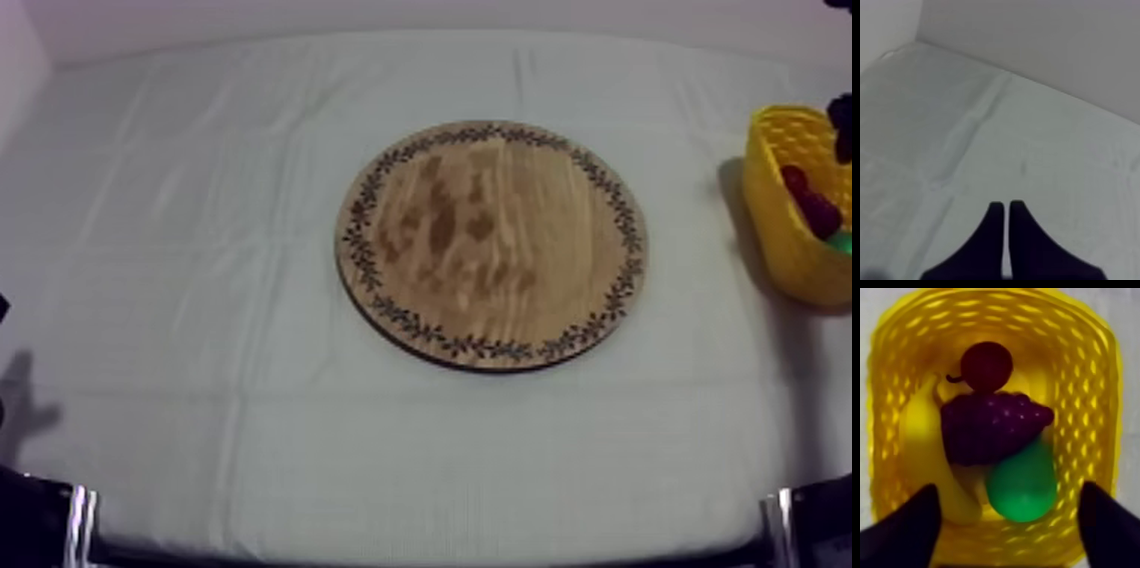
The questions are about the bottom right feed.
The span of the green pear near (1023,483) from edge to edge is 6.3 centimetres.
